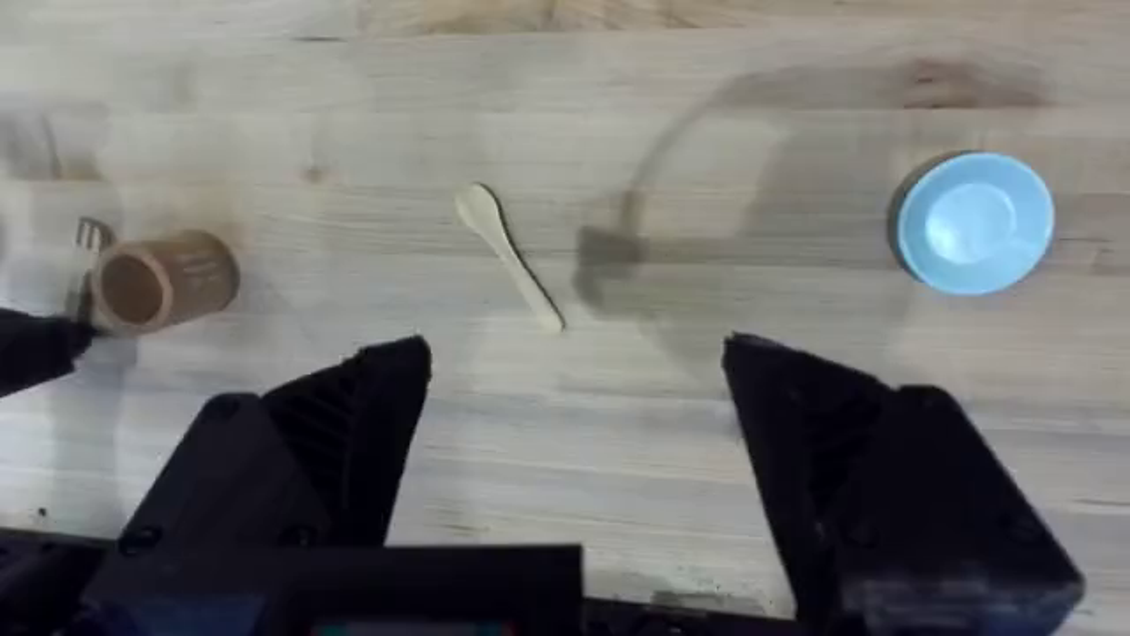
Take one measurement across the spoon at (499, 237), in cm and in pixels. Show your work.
Real span: about 10.8 cm
Opposite edges: (463, 189), (564, 323)
Apparent span = sqrt((564 - 463)^2 + (323 - 189)^2) = 168 px
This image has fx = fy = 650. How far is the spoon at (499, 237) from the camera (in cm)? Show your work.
Distance = focal length * real span / apparent span = 650 * 10.8 / 168 = 41.8 cm
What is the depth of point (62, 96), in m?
0.447
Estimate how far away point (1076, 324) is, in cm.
37.4
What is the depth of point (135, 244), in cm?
40.3
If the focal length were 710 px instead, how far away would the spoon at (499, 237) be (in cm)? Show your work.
Distance = focal length * real span / apparent span = 710 * 10.8 / 168 = 45.6 cm
